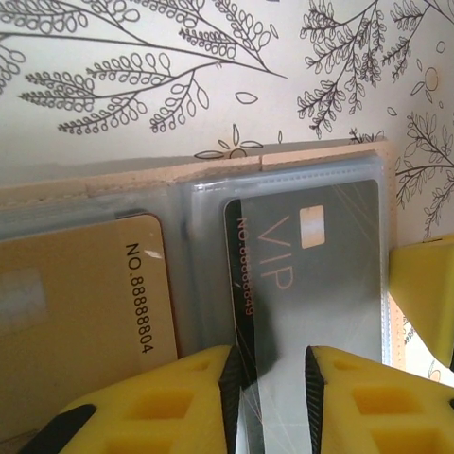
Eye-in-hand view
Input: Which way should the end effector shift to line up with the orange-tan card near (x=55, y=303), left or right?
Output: left
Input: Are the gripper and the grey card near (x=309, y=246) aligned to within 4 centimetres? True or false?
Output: true
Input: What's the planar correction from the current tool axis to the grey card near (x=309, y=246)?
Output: 1.0 centimetres right / 2.3 centimetres up
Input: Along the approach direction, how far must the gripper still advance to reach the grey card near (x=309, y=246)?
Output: 1.9 centimetres
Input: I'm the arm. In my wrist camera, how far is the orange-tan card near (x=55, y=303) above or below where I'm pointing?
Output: 3.0 centimetres up
